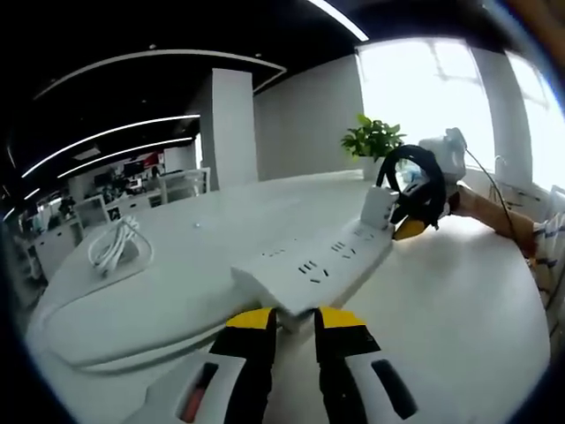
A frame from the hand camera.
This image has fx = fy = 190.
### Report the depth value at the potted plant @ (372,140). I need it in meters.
approx. 0.825 m

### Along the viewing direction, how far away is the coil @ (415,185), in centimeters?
approx. 25.1 cm

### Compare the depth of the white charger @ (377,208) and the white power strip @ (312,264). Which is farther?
the white charger

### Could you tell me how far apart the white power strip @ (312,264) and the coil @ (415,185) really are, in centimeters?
approx. 23.7 cm

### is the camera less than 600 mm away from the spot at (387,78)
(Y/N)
N

